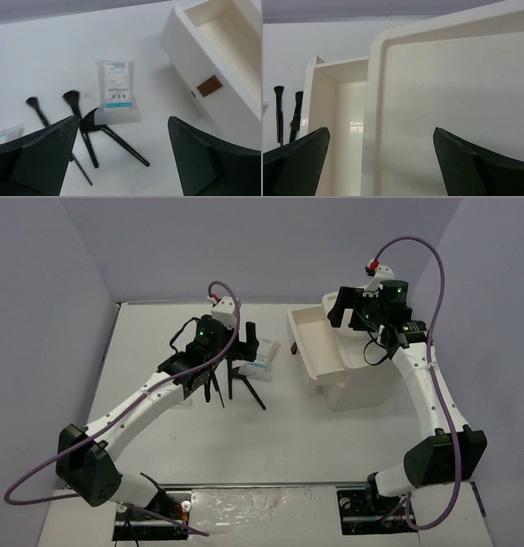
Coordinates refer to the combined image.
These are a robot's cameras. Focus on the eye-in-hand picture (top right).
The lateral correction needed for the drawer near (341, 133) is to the left.
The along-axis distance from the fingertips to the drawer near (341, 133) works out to 2.9 in.
